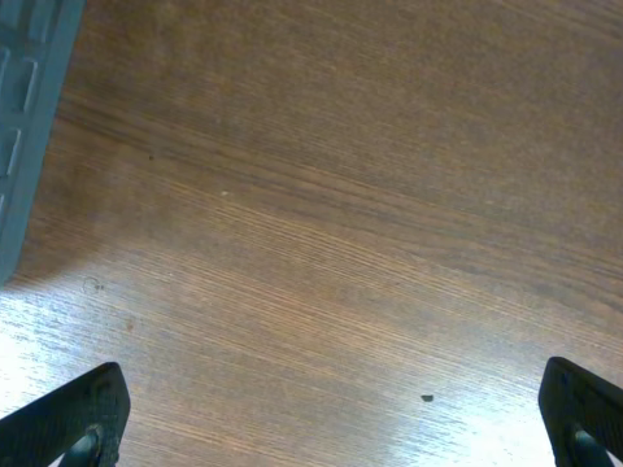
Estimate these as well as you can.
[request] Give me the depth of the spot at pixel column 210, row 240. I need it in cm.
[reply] 28.4 cm.
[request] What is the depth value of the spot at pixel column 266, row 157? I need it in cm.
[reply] 27.8 cm.
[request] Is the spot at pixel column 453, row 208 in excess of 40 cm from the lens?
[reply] No.
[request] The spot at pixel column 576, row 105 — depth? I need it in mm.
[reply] 269 mm.
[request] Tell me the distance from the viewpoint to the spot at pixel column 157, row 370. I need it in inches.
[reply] 11.6 in.
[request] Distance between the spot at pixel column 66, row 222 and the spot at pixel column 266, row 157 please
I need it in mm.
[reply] 138 mm.
